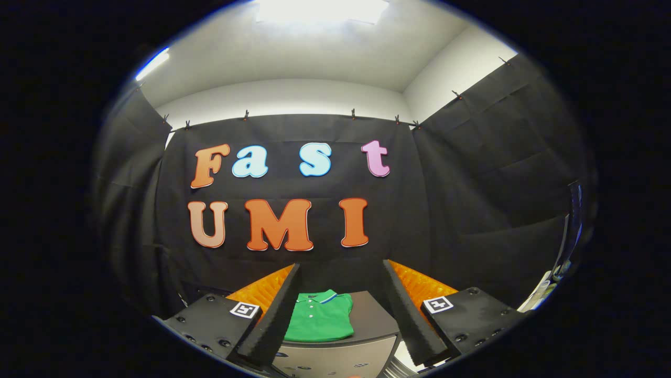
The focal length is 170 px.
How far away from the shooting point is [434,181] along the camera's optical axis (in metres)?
1.080

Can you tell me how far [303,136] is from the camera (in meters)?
1.098

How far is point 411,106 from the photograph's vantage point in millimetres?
1748

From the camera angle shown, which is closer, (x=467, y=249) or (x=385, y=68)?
(x=467, y=249)

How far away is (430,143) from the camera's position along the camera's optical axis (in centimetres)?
113.6

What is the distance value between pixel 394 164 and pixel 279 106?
127.2 centimetres

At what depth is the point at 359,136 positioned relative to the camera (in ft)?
3.921

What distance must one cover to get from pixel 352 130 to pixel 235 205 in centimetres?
100.3

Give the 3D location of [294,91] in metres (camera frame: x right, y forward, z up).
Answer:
(-0.512, 1.505, 1.275)

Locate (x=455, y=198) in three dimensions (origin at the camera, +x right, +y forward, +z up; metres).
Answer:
(0.739, 0.896, -0.051)

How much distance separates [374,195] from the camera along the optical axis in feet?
3.530

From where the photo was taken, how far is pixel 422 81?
4.686 feet

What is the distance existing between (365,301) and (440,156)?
112.3 centimetres

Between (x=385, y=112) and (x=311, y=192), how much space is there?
1.472 meters

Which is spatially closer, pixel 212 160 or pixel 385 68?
pixel 212 160

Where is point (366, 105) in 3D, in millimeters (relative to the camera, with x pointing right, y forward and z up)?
(295, 1678, 1133)

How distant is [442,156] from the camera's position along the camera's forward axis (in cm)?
102.2

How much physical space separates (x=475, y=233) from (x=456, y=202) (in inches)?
10.58

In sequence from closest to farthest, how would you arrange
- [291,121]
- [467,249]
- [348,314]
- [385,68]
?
[348,314] → [467,249] → [291,121] → [385,68]

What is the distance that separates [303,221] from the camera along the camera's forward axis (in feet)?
3.038

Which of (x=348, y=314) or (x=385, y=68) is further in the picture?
(x=385, y=68)

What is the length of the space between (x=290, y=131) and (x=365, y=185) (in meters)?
0.677

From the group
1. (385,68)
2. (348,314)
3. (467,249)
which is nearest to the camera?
(348,314)
